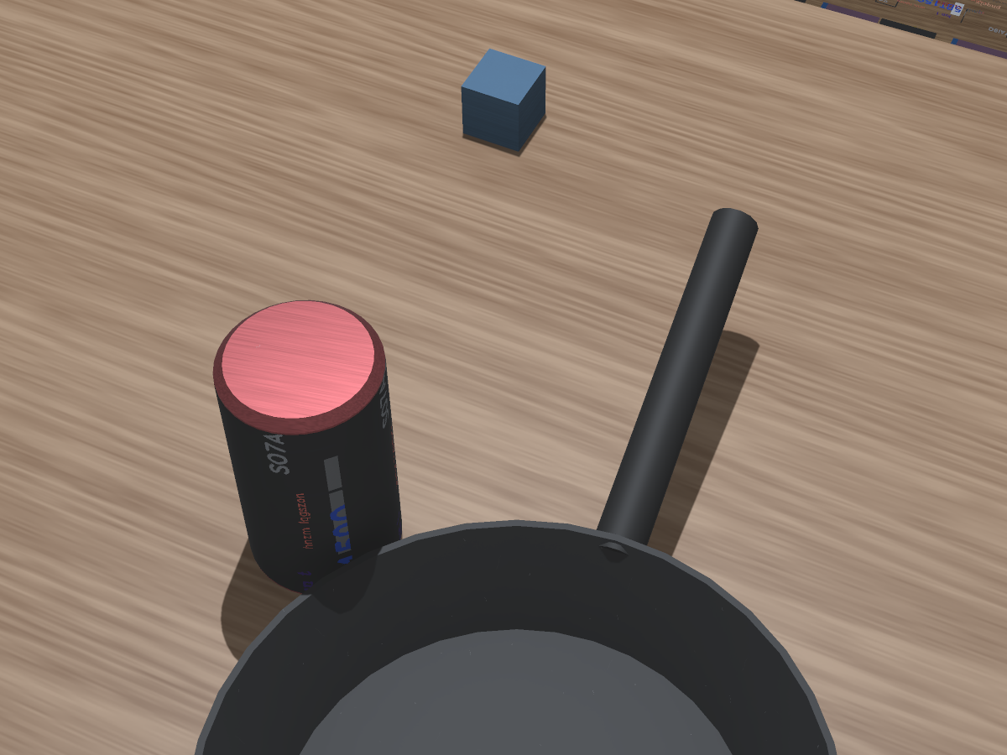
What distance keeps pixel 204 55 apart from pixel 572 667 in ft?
1.411

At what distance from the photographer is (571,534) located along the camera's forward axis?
0.707 m

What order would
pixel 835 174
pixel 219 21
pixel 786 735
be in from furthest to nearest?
pixel 219 21 → pixel 835 174 → pixel 786 735

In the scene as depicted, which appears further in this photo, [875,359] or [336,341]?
[875,359]

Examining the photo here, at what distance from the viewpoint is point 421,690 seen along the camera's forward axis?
27.86 inches

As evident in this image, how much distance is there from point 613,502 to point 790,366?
0.147 meters

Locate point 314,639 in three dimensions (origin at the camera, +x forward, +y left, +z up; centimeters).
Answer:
(69.3, 7.5, -10.4)

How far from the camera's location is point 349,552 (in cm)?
71.6

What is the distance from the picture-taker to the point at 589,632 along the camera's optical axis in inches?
28.36

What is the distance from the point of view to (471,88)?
0.892 m

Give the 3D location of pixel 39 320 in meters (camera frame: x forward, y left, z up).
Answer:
(0.840, 0.223, 0.027)

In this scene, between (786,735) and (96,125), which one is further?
(96,125)

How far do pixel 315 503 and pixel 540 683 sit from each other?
119 millimetres

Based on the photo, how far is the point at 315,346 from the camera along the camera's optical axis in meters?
0.668

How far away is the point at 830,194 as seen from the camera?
2.912 feet

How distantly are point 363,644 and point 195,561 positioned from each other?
0.093m

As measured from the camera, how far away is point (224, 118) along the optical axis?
0.928 meters
